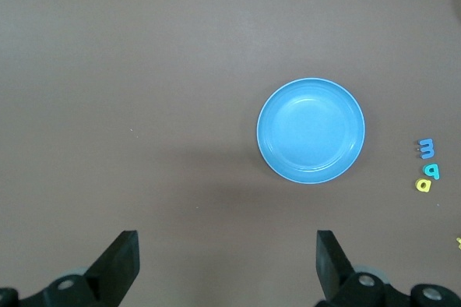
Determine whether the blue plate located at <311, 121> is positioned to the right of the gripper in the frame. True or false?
True.

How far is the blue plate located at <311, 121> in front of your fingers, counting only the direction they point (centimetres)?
Roughly 40.6 centimetres.

